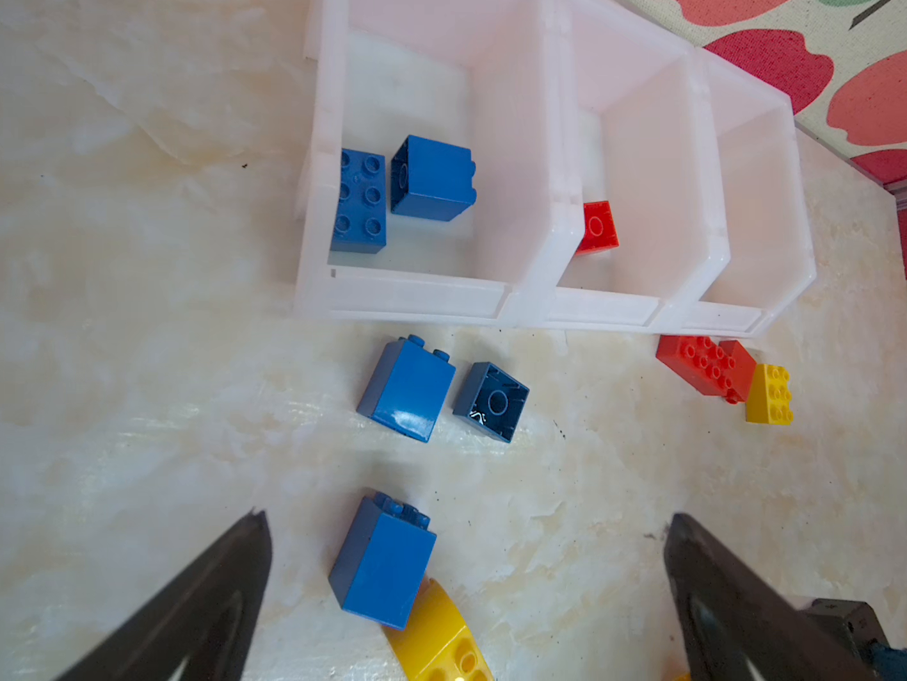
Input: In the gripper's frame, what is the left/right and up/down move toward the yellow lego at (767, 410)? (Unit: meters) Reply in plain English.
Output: The alignment correction needed for the yellow lego at (767, 410) in the tool frame is 0.252 m right and 0.160 m down.
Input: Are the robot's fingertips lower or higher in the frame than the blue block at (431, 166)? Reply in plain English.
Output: In the frame, the robot's fingertips appear lower than the blue block at (431, 166).
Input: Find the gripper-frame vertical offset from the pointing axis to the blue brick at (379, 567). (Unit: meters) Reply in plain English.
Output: The up/down move of the end effector in its own frame that lines it up with the blue brick at (379, 567) is 0.100 m down.
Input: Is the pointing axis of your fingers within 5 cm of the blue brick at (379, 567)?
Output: Nope.
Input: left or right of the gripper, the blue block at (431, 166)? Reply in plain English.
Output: The blue block at (431, 166) is positioned to the gripper's left.
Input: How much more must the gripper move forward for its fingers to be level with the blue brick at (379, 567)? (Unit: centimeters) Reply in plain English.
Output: The remaining forward travel before the fingers are even with the blue brick at (379, 567) is 5.5 cm.
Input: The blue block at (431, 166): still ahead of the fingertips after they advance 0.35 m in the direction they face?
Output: Nope.
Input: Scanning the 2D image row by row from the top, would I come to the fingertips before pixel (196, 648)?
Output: Yep.
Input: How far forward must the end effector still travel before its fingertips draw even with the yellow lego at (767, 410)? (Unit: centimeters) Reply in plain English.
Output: In the pointing direction, the distance still to close between the jaws and the yellow lego at (767, 410) is 21.7 cm.
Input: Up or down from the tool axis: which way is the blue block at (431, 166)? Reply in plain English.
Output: In the end effector's frame, the vertical direction toward the blue block at (431, 166) is up.
